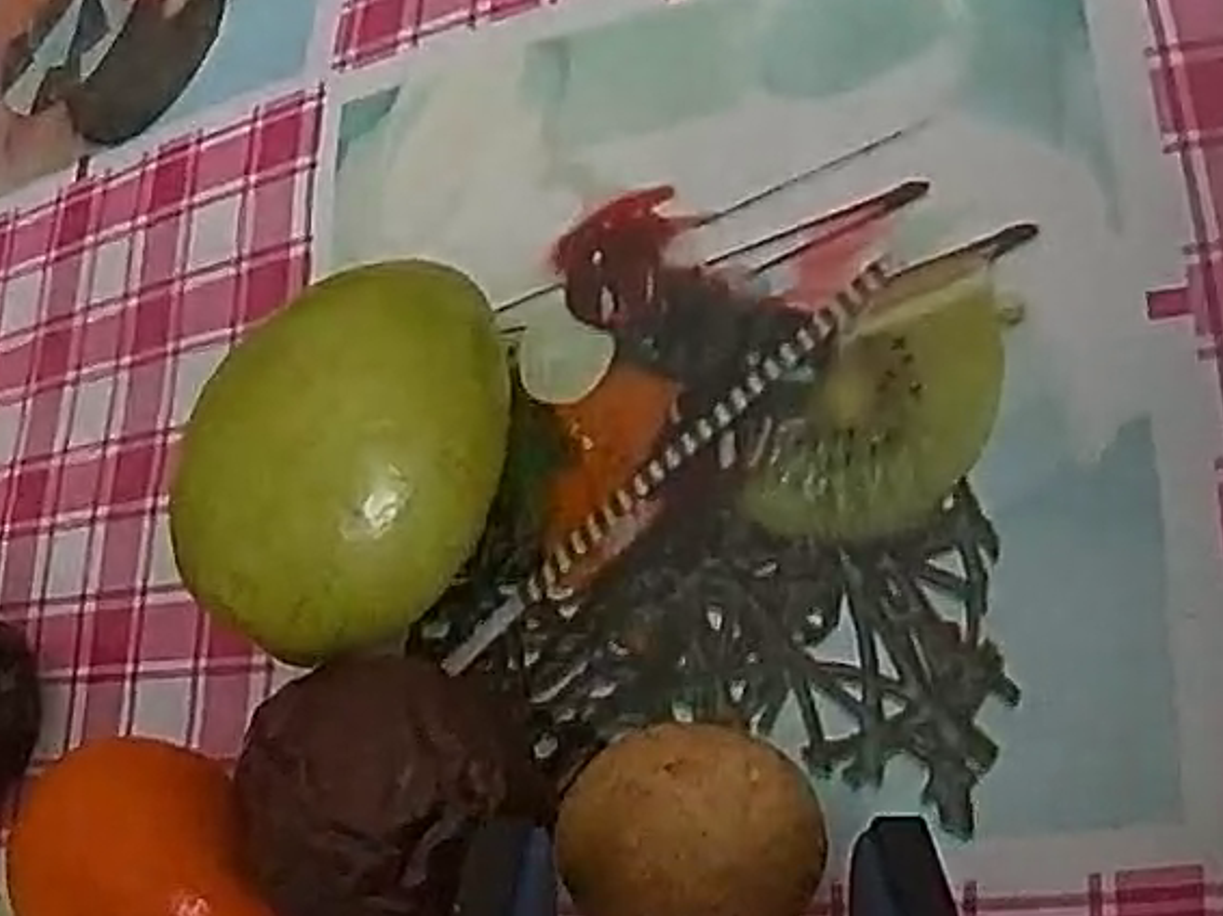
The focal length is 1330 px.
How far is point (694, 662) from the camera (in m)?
0.153
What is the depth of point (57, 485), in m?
0.208
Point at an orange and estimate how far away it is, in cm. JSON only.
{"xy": [135, 899], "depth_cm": 14.2}
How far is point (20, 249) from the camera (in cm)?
23.1
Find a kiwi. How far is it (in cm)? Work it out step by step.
Pixel: (880, 441)
Endpoints: (800, 539), (994, 296)
Size in pixels = √((994 − 800)² + (539 − 296)²) = 311 px
Actual size ≈ 3.6 cm
Depth = focal length × actual size ÷ size in pixels = 1330 × 3.6 ÷ 311 = 15.4 cm
